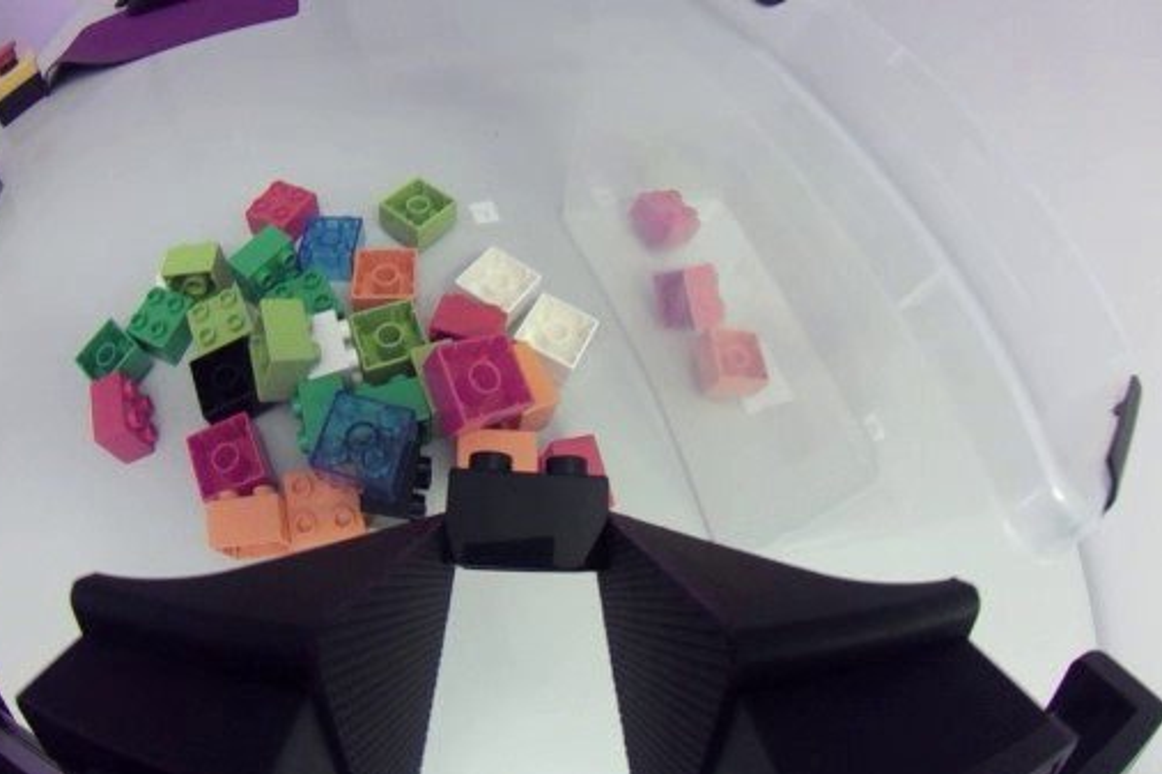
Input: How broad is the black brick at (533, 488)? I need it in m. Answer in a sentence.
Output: Width-wise, the black brick at (533, 488) comes in at 0.018 metres.
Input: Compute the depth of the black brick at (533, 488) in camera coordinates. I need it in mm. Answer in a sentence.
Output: The black brick at (533, 488) sits 97 millimetres from the camera.
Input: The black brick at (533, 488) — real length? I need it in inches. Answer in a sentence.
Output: At its longest, the black brick at (533, 488) measures roughly 1.2 inches.
